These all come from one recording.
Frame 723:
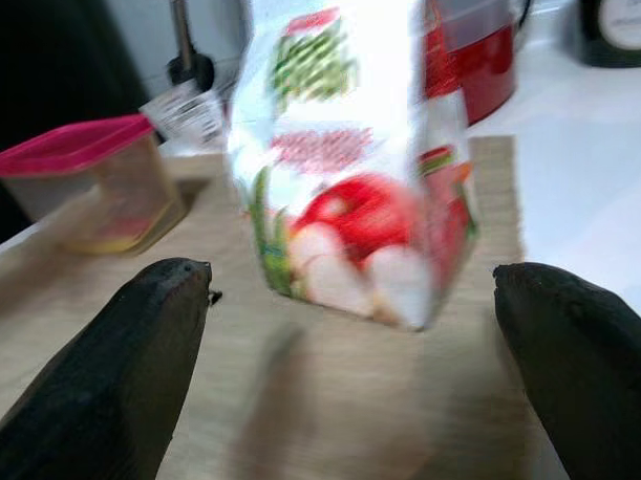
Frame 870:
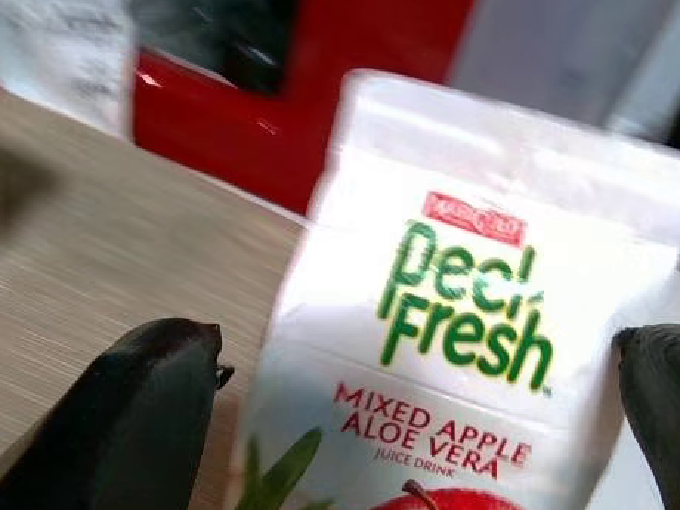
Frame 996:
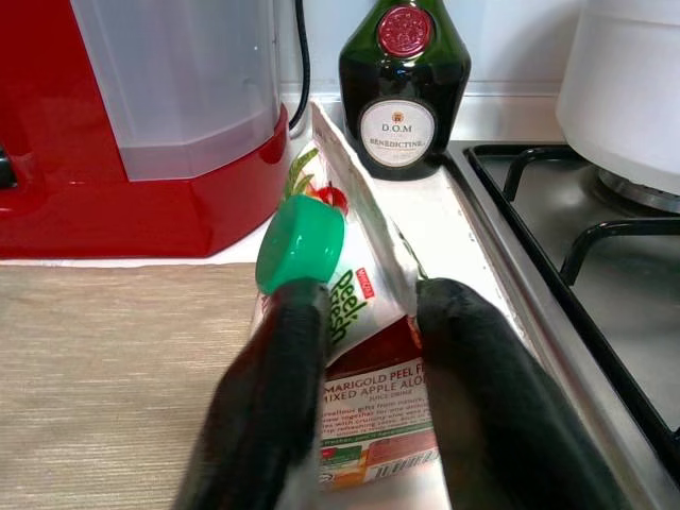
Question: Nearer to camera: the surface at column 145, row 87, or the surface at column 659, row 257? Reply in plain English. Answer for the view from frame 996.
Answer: Pretty sure it's the surface at column 145, row 87.

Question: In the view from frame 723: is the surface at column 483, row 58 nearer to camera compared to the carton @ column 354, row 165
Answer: No.

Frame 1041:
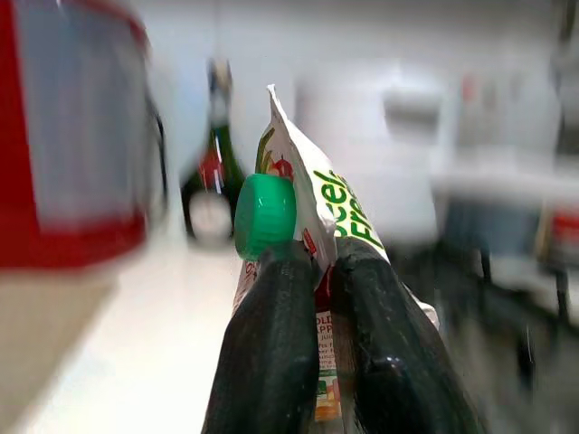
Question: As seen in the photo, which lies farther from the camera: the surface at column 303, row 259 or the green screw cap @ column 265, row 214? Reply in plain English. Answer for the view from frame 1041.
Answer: Looks like the green screw cap @ column 265, row 214.

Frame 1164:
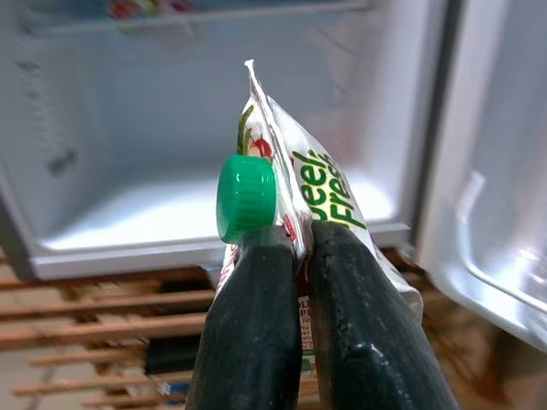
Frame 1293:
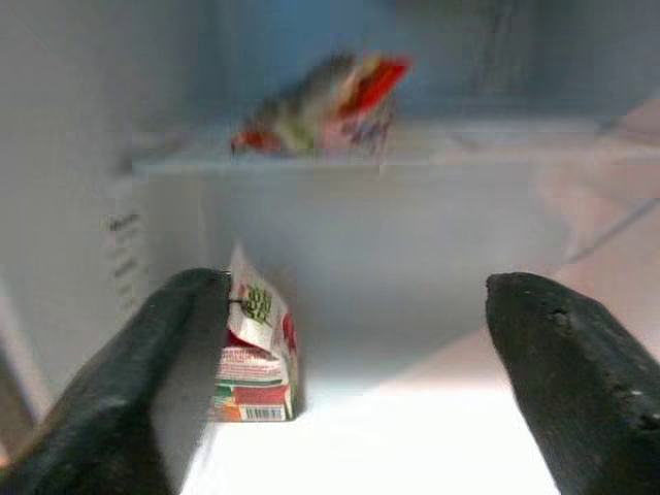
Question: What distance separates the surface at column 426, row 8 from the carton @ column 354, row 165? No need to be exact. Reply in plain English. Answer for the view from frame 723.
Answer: I get 5 centimeters.

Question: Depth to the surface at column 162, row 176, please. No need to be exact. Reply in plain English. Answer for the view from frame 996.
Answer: It's 23 centimeters away.

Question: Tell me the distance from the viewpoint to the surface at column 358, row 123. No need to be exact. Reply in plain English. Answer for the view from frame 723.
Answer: Depth: 13 centimeters.

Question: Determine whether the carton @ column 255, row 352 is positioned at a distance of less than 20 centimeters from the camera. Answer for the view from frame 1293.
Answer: No.

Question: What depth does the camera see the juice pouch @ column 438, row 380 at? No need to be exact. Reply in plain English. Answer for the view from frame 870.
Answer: 10 centimeters, roughly.

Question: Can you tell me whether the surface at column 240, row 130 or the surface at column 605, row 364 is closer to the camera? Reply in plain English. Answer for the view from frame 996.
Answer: The surface at column 605, row 364 is closest.

